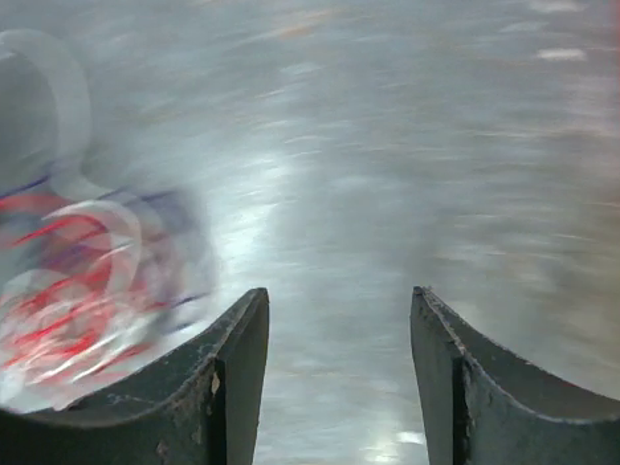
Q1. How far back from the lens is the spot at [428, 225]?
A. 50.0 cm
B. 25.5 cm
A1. B

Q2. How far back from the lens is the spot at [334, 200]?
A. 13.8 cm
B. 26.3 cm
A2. B

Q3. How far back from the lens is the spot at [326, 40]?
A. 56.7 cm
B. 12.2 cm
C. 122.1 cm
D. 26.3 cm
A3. D

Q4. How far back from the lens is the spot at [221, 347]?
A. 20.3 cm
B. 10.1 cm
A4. B

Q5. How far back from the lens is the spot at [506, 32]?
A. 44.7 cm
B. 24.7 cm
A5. B

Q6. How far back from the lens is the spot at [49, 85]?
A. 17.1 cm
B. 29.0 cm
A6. B

